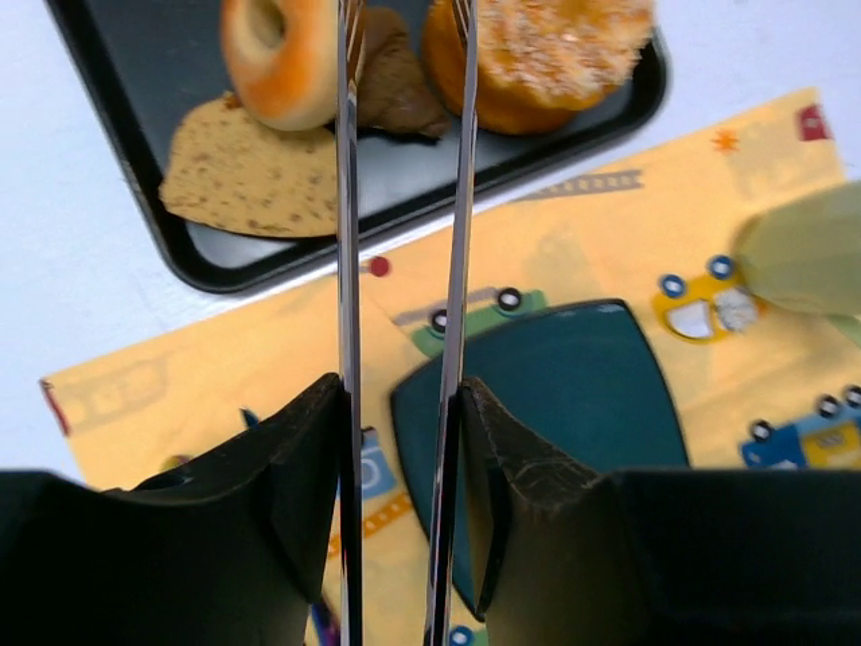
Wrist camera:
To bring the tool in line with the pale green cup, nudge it right.
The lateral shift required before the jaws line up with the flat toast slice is 9.8 centimetres to the left.
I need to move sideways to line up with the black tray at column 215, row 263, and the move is 12.6 centimetres to the left.
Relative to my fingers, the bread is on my left.
